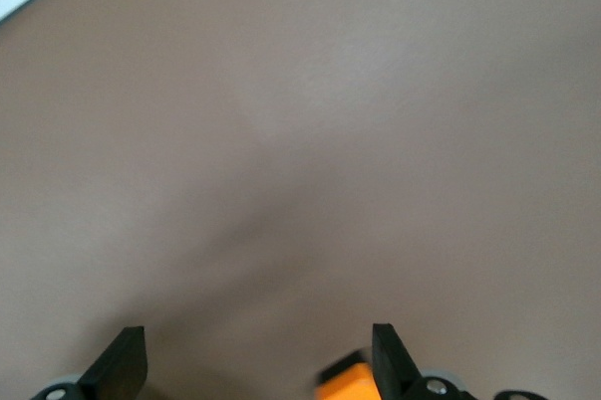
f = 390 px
jaw alignment to the orange box at [347, 398] (mm; use signs: + is left and down):
(-92, 238)
distance from camera to the orange box at [347, 398] (mm):
482
